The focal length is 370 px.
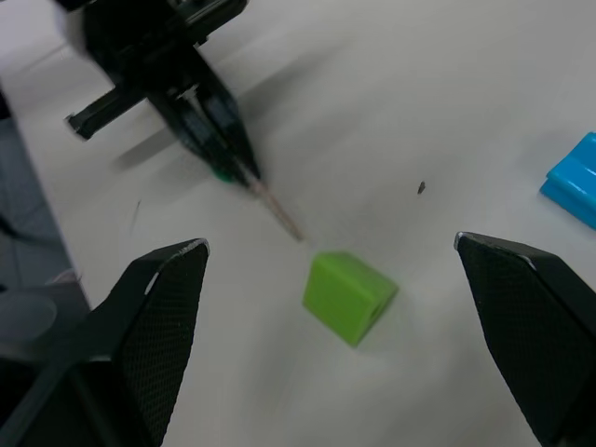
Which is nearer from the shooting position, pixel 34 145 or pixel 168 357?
pixel 168 357

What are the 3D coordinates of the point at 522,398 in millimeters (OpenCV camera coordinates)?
(45, 36, 73)

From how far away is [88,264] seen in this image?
0.643 feet

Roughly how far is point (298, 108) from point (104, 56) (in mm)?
105

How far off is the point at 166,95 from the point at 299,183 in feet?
0.26

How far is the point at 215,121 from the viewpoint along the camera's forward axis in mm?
183

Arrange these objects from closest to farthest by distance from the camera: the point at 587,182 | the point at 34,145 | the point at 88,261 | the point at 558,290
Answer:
1. the point at 558,290
2. the point at 587,182
3. the point at 88,261
4. the point at 34,145

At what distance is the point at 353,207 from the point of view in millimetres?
182

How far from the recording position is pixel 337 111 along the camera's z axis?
214 millimetres

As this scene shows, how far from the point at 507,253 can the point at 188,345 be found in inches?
3.00

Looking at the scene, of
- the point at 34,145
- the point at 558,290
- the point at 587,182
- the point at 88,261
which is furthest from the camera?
the point at 34,145

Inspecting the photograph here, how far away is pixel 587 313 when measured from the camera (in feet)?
0.20

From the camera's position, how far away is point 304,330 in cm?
15.7

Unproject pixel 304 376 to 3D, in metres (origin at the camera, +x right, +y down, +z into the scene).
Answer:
(0.002, 0.063, 0.148)

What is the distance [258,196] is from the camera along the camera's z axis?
194 millimetres

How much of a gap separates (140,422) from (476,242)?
0.08 m

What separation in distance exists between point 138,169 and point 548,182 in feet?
0.71

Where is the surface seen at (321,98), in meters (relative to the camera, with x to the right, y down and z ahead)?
(0.014, -0.075, 0.221)

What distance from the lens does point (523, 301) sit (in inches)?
2.83

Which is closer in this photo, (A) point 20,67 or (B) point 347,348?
(B) point 347,348

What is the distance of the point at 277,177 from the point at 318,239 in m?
0.04

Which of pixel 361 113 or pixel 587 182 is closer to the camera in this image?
pixel 587 182

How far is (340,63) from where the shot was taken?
0.766ft
